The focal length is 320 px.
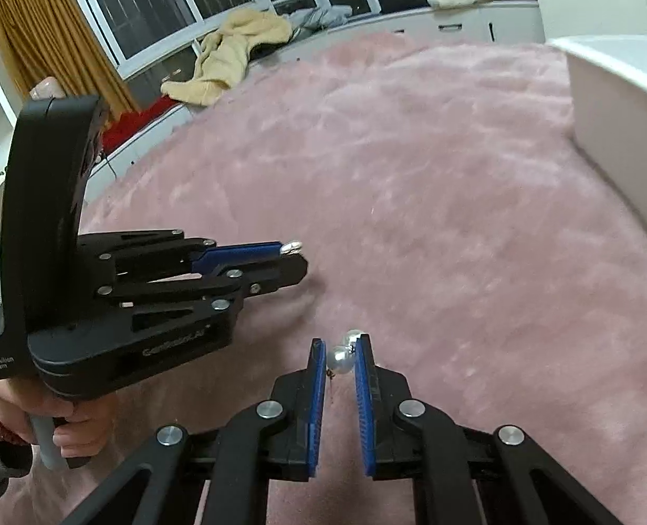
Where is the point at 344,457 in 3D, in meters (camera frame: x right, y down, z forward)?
(0.009, 0.089, 0.128)

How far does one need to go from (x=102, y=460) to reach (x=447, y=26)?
1.792 metres

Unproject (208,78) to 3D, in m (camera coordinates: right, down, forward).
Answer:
(-0.619, -0.967, 1.431)

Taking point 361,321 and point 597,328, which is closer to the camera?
point 597,328

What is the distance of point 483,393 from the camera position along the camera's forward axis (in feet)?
0.399

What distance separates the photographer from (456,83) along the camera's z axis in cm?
35.1

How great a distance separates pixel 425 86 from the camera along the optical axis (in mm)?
369

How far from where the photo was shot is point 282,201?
11.48 inches

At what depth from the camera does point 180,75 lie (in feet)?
5.947

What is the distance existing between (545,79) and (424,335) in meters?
0.365

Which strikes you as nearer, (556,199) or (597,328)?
(597,328)

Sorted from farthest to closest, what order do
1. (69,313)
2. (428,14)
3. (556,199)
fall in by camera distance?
1. (428,14)
2. (556,199)
3. (69,313)

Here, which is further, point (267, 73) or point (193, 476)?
point (267, 73)

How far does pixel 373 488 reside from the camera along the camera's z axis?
0.112m

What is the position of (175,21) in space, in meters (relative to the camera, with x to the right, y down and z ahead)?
(-1.070, -1.684, 1.609)

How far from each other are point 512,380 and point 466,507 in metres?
0.096

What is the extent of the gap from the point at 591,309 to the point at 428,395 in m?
0.093

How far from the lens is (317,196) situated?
275 mm

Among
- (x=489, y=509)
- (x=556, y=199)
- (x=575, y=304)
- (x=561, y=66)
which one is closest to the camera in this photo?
(x=489, y=509)

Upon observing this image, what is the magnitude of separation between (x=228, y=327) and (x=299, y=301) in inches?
3.31

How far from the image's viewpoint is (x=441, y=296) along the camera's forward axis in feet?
0.550

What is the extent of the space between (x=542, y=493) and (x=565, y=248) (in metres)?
0.149

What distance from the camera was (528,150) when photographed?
0.709 feet
